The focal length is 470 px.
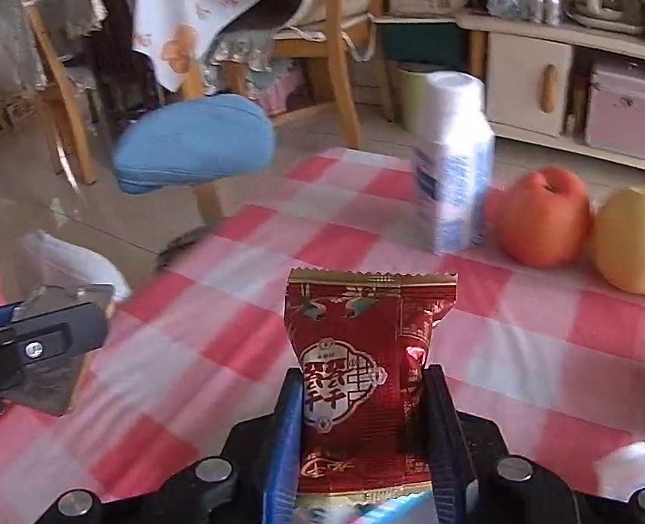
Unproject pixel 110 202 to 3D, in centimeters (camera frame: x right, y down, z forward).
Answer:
(-76.0, -21.2, 154.5)

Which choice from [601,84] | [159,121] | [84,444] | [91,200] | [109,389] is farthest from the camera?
[91,200]

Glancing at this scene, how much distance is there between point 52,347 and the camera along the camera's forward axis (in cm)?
15.2

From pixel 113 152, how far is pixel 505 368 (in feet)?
2.127

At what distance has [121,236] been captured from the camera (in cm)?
135.1

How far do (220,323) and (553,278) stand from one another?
24.9cm

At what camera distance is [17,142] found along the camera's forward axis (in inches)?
97.74

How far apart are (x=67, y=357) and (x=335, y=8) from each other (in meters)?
1.262

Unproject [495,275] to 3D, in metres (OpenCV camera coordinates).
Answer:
(0.129, 0.010, 0.334)

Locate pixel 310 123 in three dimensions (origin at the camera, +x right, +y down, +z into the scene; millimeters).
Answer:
(-52, -548, 1802)

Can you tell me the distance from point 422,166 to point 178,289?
21.4 centimetres

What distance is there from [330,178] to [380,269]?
0.160 metres

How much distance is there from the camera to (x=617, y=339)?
266mm

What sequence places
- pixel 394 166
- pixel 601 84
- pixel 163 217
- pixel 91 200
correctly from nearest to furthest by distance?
pixel 394 166 < pixel 601 84 < pixel 163 217 < pixel 91 200

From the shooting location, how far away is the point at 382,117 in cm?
172.5

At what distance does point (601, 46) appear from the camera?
99.7 cm

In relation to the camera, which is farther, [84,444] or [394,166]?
[394,166]

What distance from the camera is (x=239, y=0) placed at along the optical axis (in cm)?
121.4

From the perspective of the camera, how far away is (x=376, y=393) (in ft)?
0.360

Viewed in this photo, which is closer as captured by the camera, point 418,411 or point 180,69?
point 418,411

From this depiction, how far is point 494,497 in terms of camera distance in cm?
7.0

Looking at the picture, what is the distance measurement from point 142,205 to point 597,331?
1.456 m

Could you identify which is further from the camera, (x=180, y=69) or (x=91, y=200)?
(x=91, y=200)
